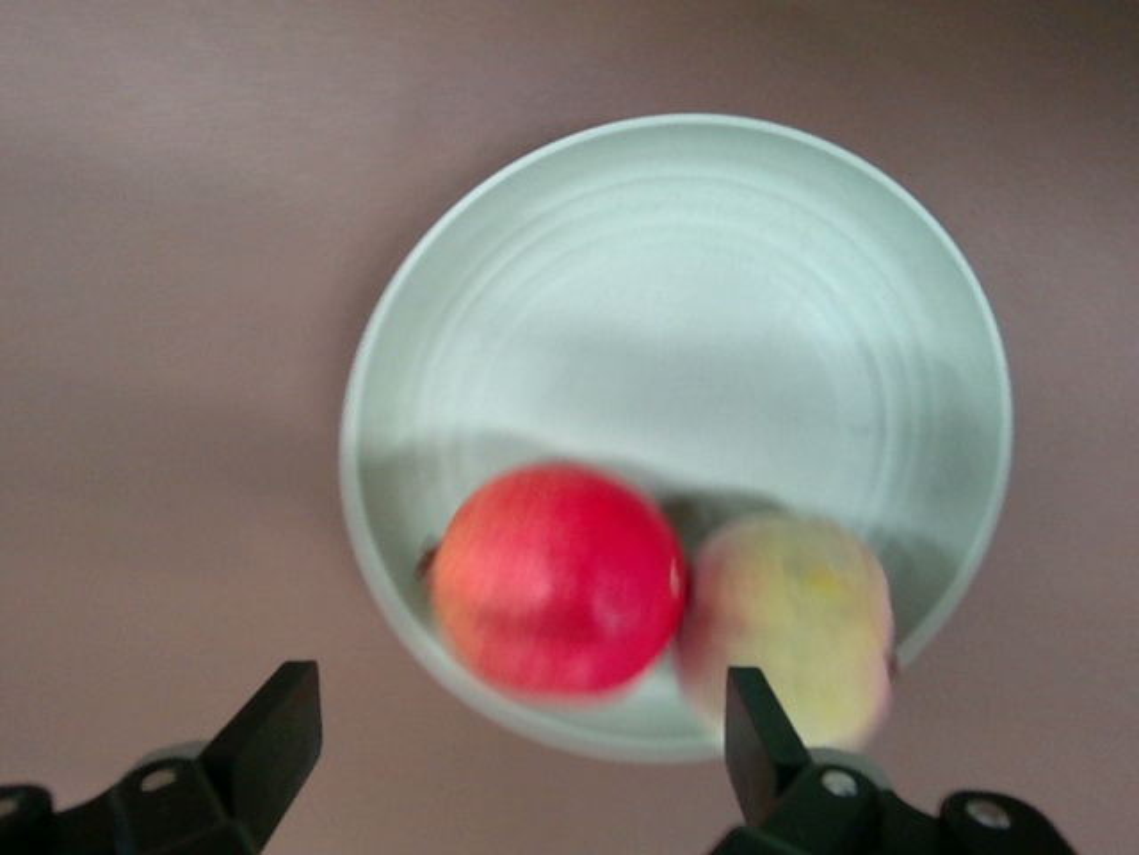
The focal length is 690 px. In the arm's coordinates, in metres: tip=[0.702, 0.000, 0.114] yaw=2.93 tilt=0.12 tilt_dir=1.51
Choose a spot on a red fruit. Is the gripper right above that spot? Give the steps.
Red fruit: pixel (556, 578)
Spot straight below the gripper: (532, 611)
Offset right in the image: about 0.007 m
Offset up in the image: about 0.010 m
Image right, in the arm's axes = (cos(yaw), sin(yaw)) = (cos(2.93), sin(2.93)) = (-0.978, 0.210)
Image up, in the arm's axes = (-sin(yaw), cos(yaw)) = (-0.210, -0.978)
Move = offset right * image right + offset up * image up = 0.007 * (-0.978, 0.210) + 0.010 * (-0.210, -0.978) = (-0.009, -0.008) m
Target = tip + move = (0.702, 0.000) + (-0.009, -0.008) = (0.693, -0.008) m
Length of the move = sqrt((-0.009)^2 + (-0.008)^2) = 0.012 m
Lined up (within 0.02 m)? 0.012 < 0.02, so yes
